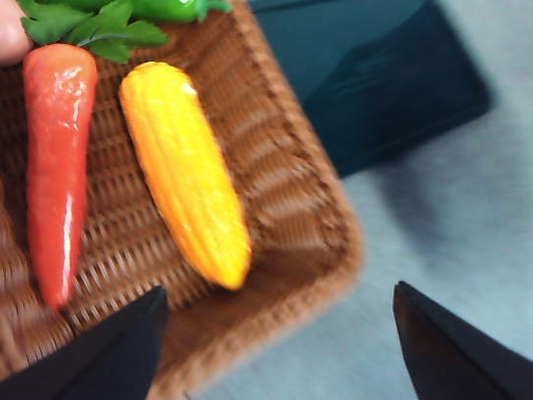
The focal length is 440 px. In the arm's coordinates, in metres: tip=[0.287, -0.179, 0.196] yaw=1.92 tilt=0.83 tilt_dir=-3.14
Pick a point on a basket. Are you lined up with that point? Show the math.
Basket: at (295, 238)
Going straight down, the gripper lands at: (203, 335)
Error right in the picture ≈ 0.060 m
Error up in the picture ≈ 0.063 m
Picture right, in the arm's axes = (cos(yaw), sin(yaw)) = (cos(1.92), sin(1.92)) = (-0.342, 0.940)
Picture up, in the arm's axes = (-sin(yaw), cos(yaw)) = (-0.940, -0.342)
Move = error right × picture right + error up × picture up = 0.060 × (-0.342, 0.940) + 0.063 × (-0.940, -0.342) = (-0.080, 0.035) m
New position = tip + move = (0.287, -0.179) + (-0.080, 0.035) = (0.207, -0.144) m
Length of the move = √((-0.080)² + 0.035²) = 0.087 m
Lined up (within 0.02 m)? 0.087 ≥ 0.02, so no
